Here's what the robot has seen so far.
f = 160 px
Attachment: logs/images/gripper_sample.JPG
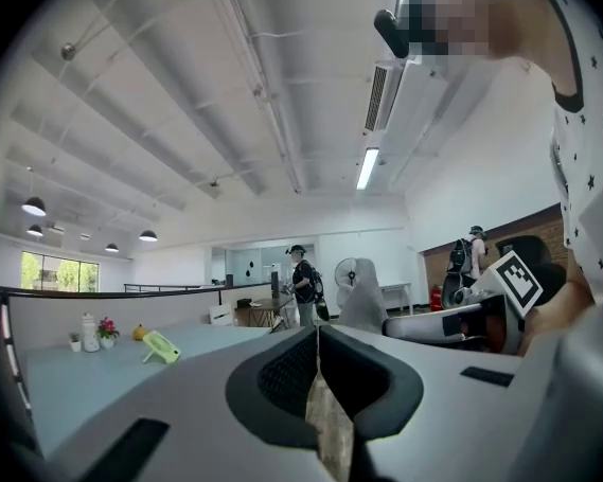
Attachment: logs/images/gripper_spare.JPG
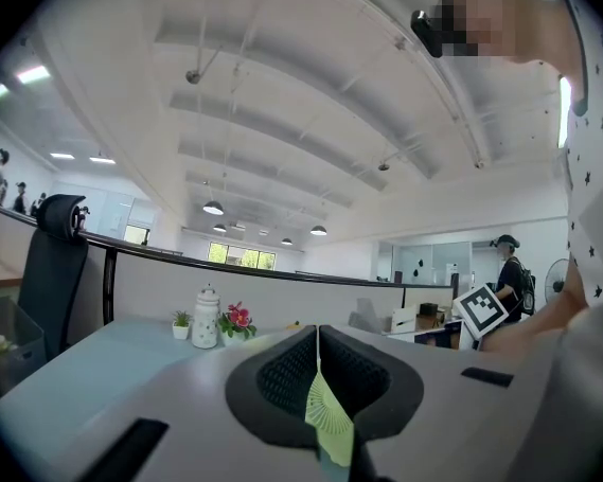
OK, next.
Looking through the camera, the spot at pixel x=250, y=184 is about 4.6 m away.
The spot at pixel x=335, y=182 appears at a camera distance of 4.4 m.
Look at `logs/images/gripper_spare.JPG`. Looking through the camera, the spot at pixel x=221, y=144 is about 3.2 m away.
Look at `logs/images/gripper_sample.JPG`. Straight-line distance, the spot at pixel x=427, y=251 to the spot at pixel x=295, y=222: 3.5 m.
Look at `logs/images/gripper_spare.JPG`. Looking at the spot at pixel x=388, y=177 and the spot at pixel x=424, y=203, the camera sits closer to the spot at pixel x=424, y=203.
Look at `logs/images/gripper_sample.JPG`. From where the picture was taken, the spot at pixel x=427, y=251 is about 3.2 m away.
